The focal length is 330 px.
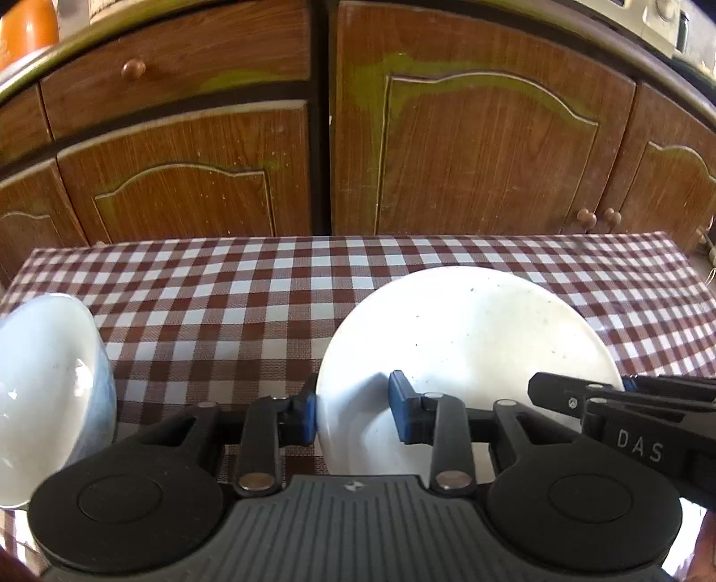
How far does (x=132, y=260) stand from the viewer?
0.272 meters

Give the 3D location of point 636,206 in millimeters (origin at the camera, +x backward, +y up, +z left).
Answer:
(-367, 155, -436)

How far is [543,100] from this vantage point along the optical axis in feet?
0.910

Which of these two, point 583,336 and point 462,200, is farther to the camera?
point 462,200

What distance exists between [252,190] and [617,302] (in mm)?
417

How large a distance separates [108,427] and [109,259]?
0.224 metres

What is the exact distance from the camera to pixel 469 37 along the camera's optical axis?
236 millimetres

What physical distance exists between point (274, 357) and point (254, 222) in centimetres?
26.4

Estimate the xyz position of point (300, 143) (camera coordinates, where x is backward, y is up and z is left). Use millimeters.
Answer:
(-337, 179, 63)

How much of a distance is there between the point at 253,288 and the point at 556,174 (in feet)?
1.235

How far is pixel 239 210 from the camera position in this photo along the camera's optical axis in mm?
394

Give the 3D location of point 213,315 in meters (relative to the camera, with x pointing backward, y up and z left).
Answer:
(-0.219, -0.007, 0.101)

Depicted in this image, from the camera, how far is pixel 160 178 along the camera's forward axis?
0.345 meters

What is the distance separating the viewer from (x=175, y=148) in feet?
1.050

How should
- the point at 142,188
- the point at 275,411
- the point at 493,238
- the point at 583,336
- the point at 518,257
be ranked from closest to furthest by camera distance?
the point at 275,411
the point at 583,336
the point at 518,257
the point at 493,238
the point at 142,188

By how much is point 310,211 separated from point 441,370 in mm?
292

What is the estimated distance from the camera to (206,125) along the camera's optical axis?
0.306m

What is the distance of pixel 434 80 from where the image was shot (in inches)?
10.82

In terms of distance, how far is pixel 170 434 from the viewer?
0.076m

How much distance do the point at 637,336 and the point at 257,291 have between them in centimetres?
32.6

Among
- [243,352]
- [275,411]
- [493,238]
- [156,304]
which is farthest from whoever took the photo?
[493,238]

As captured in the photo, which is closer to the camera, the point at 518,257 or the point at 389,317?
the point at 389,317

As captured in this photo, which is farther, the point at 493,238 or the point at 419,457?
the point at 493,238
